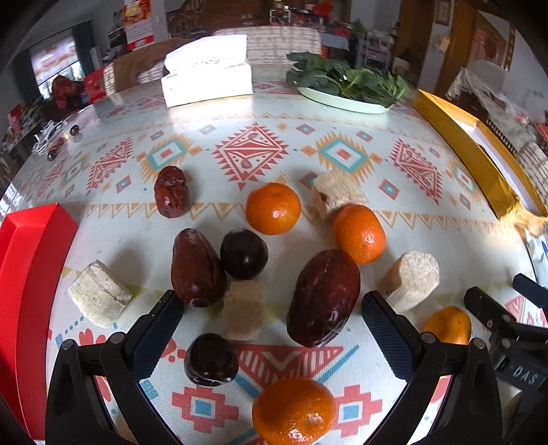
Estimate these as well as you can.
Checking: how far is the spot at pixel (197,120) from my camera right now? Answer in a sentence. The estimated depth of the spot at pixel (197,120) from the camera is 23 centimetres.
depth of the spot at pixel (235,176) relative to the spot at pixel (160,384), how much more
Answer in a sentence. The spot at pixel (235,176) is more remote from the camera than the spot at pixel (160,384) by 9 centimetres.
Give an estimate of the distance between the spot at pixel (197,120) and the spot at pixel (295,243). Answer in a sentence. From the spot at pixel (197,120) to the spot at pixel (295,243) it is 21 centimetres.
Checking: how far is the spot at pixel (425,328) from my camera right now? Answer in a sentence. The image puts the spot at pixel (425,328) at a depth of 9 centimetres.
